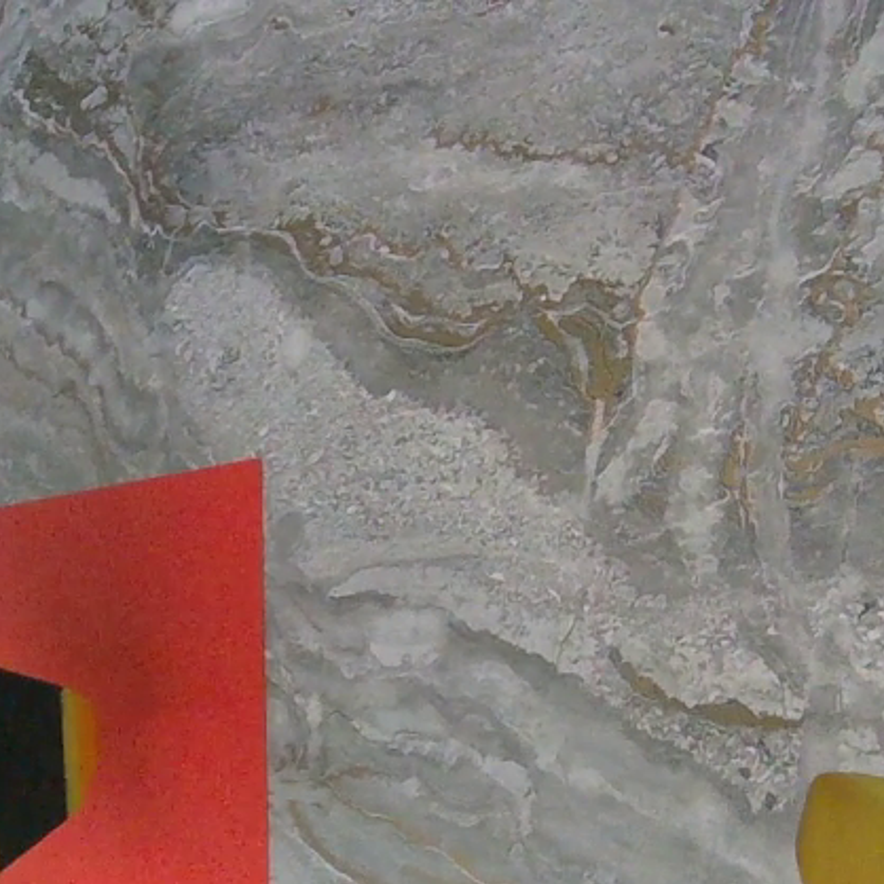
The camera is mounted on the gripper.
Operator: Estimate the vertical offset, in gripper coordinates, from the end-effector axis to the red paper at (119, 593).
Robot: down by 8 centimetres
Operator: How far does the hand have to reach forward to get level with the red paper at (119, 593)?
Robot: around 18 centimetres
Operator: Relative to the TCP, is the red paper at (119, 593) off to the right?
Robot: no
